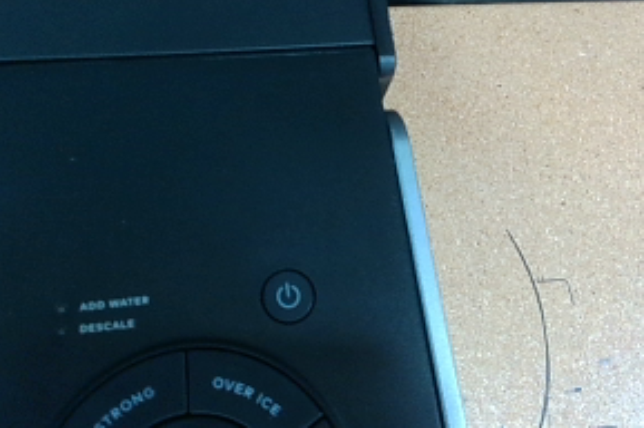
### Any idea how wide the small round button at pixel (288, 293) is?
0.4 inches

